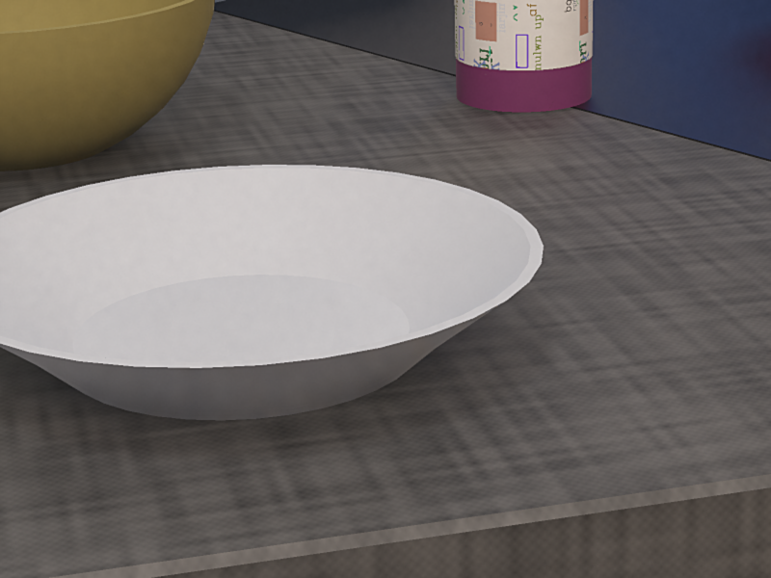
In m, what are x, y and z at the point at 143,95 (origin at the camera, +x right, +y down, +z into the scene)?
(-0.077, -0.061, 0.582)

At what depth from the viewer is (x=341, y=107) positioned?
26.06 inches

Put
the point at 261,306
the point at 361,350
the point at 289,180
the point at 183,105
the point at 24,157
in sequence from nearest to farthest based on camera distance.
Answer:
the point at 361,350 → the point at 261,306 → the point at 289,180 → the point at 24,157 → the point at 183,105

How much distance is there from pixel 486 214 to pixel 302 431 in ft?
0.307

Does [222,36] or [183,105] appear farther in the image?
[222,36]

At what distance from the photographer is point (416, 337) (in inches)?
15.04

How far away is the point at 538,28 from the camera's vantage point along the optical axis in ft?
2.085

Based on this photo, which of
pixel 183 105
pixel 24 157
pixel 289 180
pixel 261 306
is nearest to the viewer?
pixel 261 306

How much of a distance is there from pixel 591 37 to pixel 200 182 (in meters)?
0.207

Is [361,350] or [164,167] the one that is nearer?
[361,350]

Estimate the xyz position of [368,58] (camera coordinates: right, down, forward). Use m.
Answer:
(-0.007, -0.092, 0.735)

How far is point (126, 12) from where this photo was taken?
2.170ft

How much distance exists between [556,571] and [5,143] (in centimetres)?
27.5

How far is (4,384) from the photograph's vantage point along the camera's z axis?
428 mm

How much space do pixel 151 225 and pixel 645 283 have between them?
0.131 m

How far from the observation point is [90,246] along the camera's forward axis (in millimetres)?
478

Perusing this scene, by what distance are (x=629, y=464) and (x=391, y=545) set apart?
0.057m

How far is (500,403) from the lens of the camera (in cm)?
41.0

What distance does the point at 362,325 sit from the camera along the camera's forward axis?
1.465ft

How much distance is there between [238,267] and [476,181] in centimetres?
11.3

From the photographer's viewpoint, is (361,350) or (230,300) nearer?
(361,350)

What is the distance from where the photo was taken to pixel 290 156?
1.979 feet

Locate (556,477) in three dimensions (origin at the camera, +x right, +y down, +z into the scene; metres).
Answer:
(0.035, 0.038, 0.374)
